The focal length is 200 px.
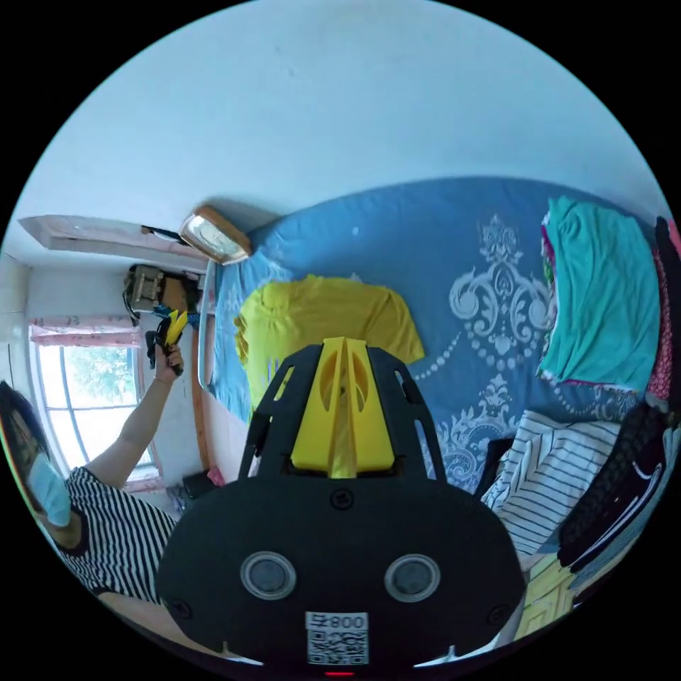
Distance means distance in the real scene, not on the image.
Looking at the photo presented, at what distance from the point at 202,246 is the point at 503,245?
147.4 centimetres

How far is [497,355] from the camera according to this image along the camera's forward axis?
0.39 m

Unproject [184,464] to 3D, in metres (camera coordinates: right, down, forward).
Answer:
(-3.299, 2.477, 2.816)

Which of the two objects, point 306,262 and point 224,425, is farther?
point 224,425

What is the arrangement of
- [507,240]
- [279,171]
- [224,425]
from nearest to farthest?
[507,240] → [279,171] → [224,425]

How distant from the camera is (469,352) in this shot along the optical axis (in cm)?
43.0

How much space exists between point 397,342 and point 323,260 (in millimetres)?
406

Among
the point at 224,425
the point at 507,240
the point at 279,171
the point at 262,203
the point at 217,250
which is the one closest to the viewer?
the point at 507,240

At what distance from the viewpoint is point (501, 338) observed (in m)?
0.39

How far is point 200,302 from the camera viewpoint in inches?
90.09

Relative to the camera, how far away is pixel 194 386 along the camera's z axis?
124.05 inches

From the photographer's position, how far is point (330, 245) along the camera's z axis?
665mm

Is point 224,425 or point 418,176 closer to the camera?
point 418,176

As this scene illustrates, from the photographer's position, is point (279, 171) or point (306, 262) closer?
point (279, 171)

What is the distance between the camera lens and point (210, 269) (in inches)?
44.35

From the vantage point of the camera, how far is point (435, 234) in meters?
0.47

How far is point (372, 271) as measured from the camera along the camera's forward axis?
1.893ft

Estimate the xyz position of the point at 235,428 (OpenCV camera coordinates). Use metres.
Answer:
(-1.602, 1.242, 2.521)

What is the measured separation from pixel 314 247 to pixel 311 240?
4.2 centimetres

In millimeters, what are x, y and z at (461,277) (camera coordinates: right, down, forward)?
(300, -172, 437)

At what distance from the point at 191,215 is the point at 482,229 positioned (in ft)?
4.00

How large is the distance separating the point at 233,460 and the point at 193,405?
143.1 cm

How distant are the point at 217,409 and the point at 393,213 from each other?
3.61 meters
